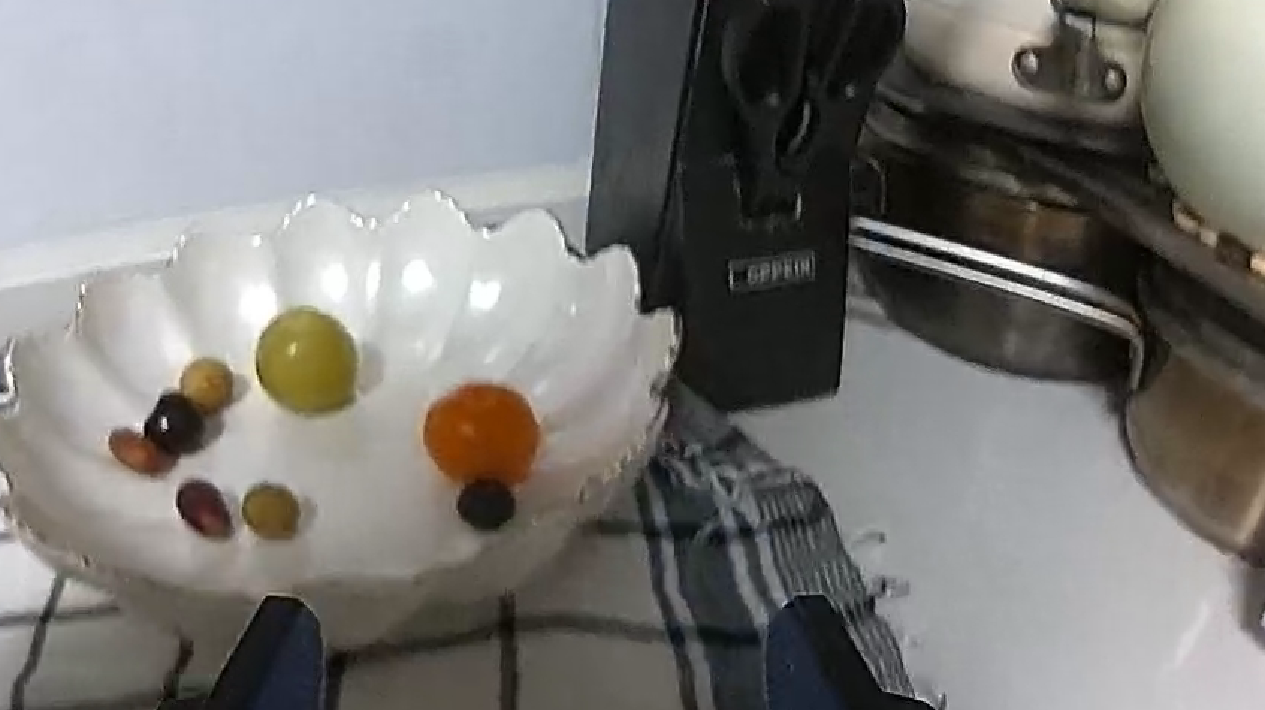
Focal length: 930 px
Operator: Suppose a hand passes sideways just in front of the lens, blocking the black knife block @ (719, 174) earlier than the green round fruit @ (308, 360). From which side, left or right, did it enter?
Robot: Right
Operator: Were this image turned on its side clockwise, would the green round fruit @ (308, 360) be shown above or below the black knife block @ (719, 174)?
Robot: Above
